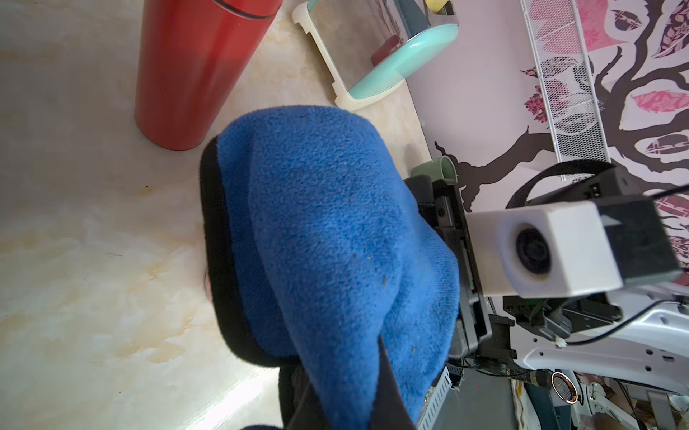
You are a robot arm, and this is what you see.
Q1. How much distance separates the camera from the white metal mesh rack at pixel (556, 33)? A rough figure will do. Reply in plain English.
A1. Somewhere near 510 millimeters.

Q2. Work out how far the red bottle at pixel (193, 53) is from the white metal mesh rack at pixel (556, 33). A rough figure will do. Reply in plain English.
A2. Close to 696 millimeters.

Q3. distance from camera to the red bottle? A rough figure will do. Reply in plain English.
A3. 153 millimeters or so.

